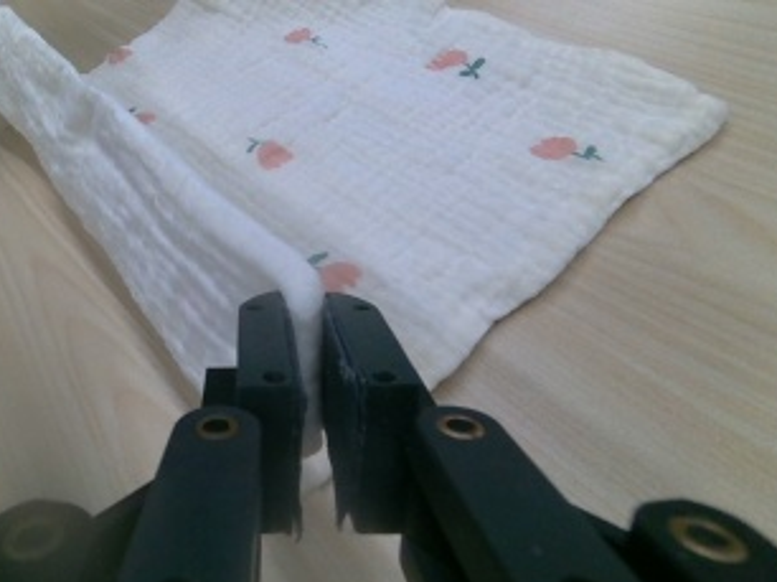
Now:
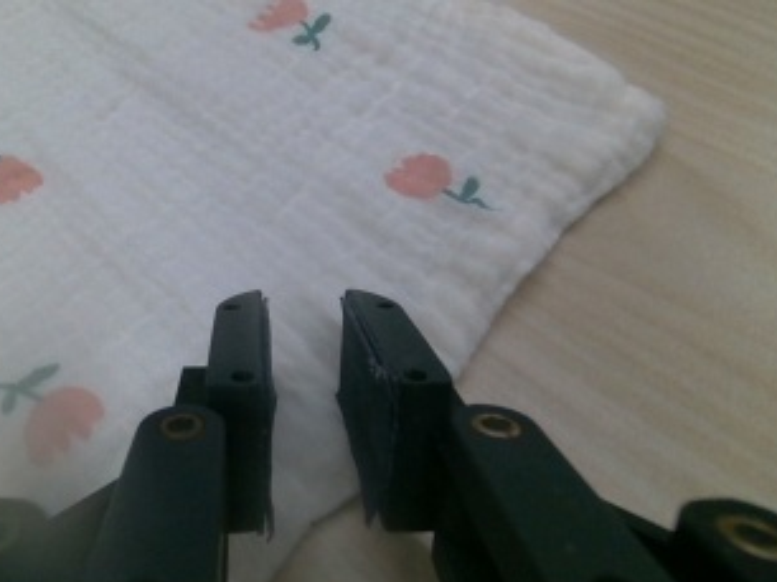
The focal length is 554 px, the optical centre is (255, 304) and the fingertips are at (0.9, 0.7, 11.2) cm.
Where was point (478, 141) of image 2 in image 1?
[594, 129]
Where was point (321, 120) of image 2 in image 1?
[482, 120]
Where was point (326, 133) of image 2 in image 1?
[486, 127]
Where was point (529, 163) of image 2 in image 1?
[630, 140]
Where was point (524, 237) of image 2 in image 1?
[628, 177]
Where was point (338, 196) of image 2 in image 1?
[498, 159]
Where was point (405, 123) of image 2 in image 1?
[541, 120]
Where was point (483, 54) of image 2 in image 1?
[596, 79]
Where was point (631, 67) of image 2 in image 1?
[703, 80]
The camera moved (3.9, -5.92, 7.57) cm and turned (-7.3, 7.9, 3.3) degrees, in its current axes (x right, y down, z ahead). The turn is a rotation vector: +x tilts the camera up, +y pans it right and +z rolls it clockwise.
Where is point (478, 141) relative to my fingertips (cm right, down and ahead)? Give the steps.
In image 1: (594, 129)
Lens distortion: small
Without the rotation = (594, 129) rotated by (7.3, -7.9, -3.3) degrees = (498, 46)
Shift in y = 46 - 141 = -95 px
Pixels from centre = 46 - 304 = -258 px
Depth = (focal length · move down - pixels from centre · move ahead) / shift = (554 · (-5.92) - (-258) · 7.57) / (-95) = (-3279.68 - (-1953.06)) / (-95) = -1326.62 / (-95) = 14.0 cm
Right of the camera = (x - centre x) · depth / focal length = (478 - 255) · 14.0 / 554 = 5.6 cm
Down from the camera = (y - centre y) · depth / focal length = (141 - 304) · 14.0 / 554 = -4.1 cm
From the fingertips = (right, down, depth) - fingertips = (5.6, -4.1, 14.0) - (0.9, 0.7, 11.2) = (4.7, -4.8, 2.8) cm
Between the fingers? no
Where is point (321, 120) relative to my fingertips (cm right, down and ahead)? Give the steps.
In image 1: (482, 120)
Lens distortion: small
Without the rotation = (482, 120) rotated by (7.3, -7.9, -3.3) degrees = (394, 37)
Shift in y = 37 - 120 = -83 px
Pixels from centre = 37 - 304 = -267 px
Depth = (focal length · move down - pixels from centre · move ahead) / shift = (554 · (-5.92) - (-267) · 7.57) / (-83) = (-3279.68 - (-2021.19)) / (-83) = -1258.49 / (-83) = 15.2 cm
Right of the camera = (x - centre x) · depth / focal length = (321 - 255) · 15.2 / 554 = 1.8 cm
Down from the camera = (y - centre y) · depth / focal length = (120 - 304) · 15.2 / 554 = -5.0 cm
From the fingertips = (right, down, depth) - fingertips = (1.8, -5.0, 15.2) - (0.9, 0.7, 11.2) = (0.9, -5.7, 4.0) cm
Between the fingers? no
